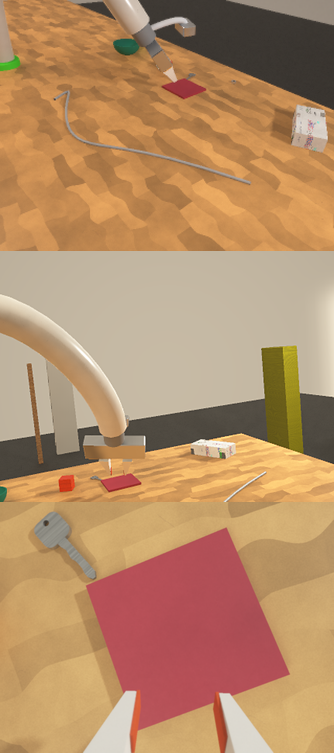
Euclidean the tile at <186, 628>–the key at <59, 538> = 10 cm
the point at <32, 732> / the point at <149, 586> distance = 11 cm
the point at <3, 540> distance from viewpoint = 18 cm
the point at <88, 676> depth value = 16 cm
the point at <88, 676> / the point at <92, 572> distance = 6 cm
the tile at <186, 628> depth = 15 cm
